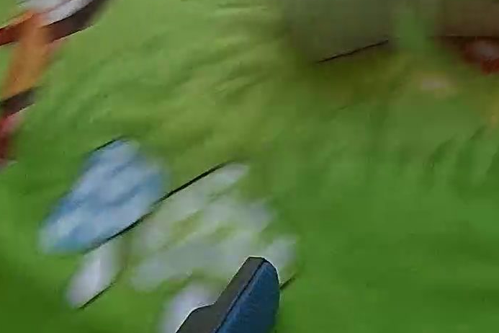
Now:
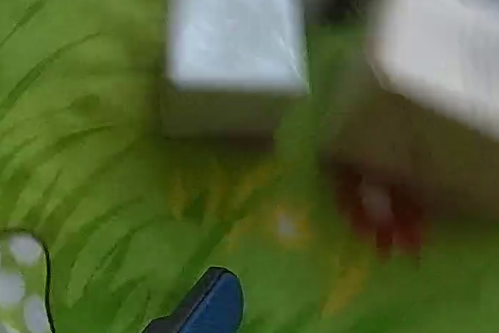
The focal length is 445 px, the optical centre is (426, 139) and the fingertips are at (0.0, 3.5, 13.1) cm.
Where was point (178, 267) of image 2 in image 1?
[366, 133]
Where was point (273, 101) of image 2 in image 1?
[388, 1]
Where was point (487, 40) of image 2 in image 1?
out of view
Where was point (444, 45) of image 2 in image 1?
out of view
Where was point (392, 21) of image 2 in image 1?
out of view
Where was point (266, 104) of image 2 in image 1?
[383, 9]
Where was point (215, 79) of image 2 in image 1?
out of view
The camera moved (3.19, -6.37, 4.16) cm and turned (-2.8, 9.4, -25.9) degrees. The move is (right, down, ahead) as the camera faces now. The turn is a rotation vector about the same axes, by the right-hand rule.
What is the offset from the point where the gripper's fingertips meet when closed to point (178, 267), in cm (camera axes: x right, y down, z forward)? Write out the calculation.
Same point in image 1: (366, 133)
Lens distortion: too large to triangulate
Depth by eye ~ 11.5 cm
Right of the camera ~ -7.5 cm
Down from the camera ~ 3.8 cm
Offset = (right, down, depth) - fingertips = (-7.5, 3.8, 11.5) - (0.0, 3.5, 13.1) = (-7.5, 0.3, -1.6) cm
Between the fingers? no
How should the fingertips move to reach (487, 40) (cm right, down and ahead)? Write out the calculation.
Same point in image 1: out of view, so can't triangulate
Depth by eye ~ 14.7 cm
Right of the camera = (x - centre x) * depth / focal length = (487 - 426) * 14.7 / 445 = 2.0 cm
Down from the camera = (y - centre y) * depth / focal length = (40 - 139) * 14.7 / 445 = -3.3 cm
Offset = (right, down, depth) - fingertips = (2.0, -3.3, 14.7) - (0.0, 3.5, 13.1) = (2.0, -6.8, 1.6) cm
Between the fingers? no
